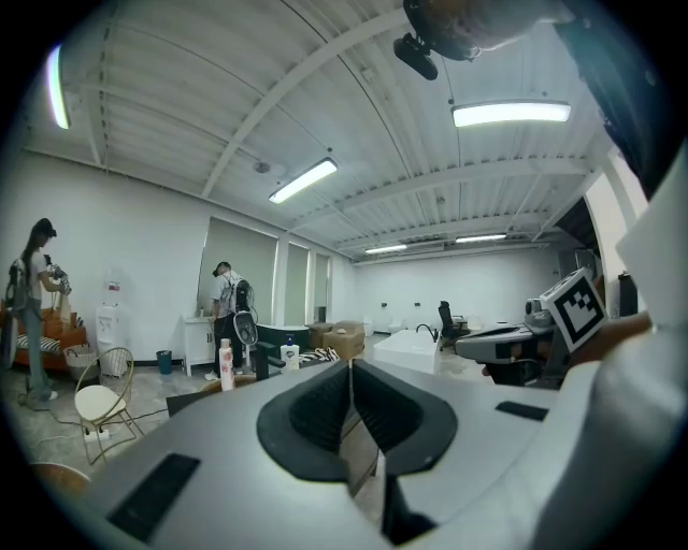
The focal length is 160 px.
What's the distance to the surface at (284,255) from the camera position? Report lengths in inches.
142.5 inches.

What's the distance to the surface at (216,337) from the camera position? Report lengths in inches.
67.6 inches.

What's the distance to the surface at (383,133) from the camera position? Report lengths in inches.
54.4 inches.

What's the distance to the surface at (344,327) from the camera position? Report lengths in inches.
136.1 inches.

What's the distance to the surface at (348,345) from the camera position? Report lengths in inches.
116.1 inches.

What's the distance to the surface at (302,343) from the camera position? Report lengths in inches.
123.1 inches.

